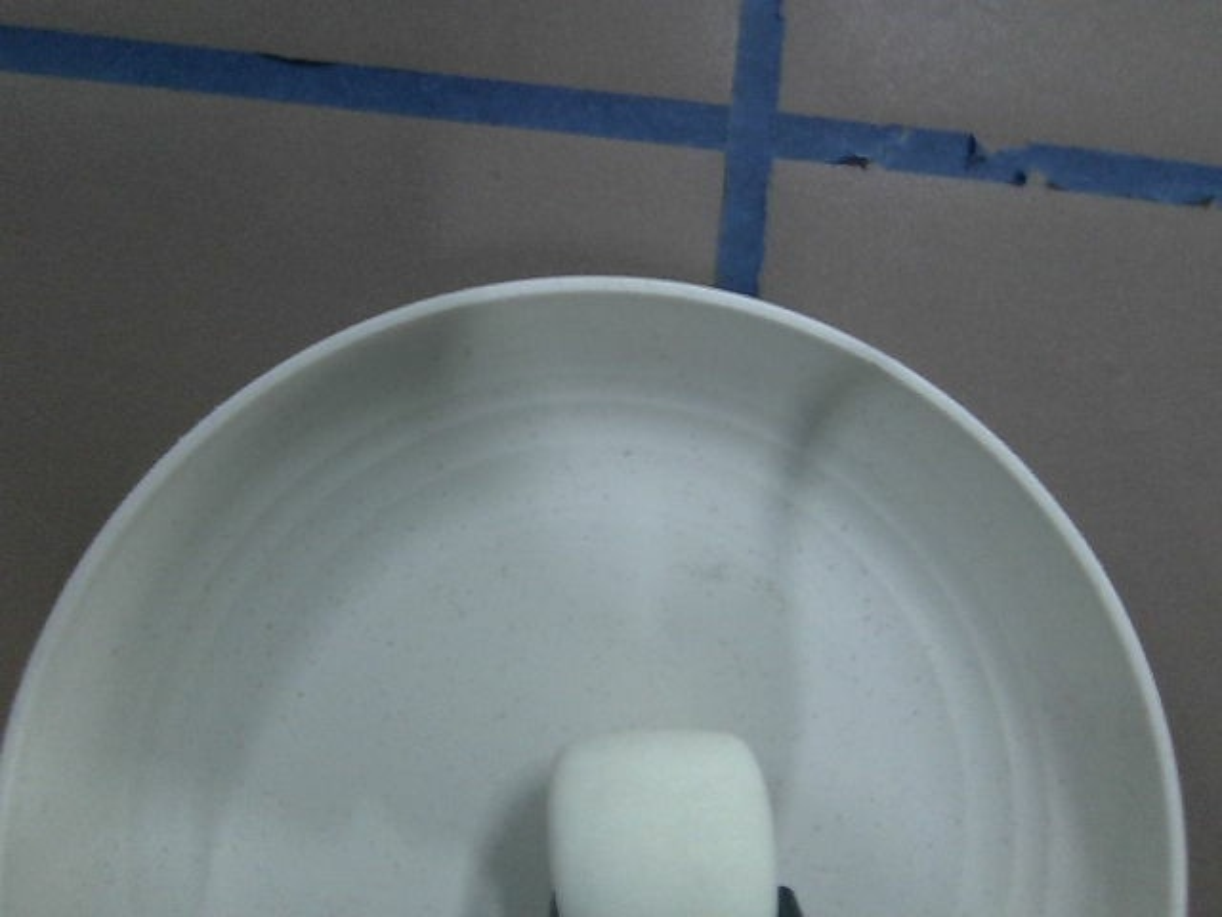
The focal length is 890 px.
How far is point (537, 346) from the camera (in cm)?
16.7
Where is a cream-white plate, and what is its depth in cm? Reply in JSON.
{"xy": [520, 520], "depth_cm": 17.8}
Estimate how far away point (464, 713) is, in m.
0.175
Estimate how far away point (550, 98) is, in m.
0.186
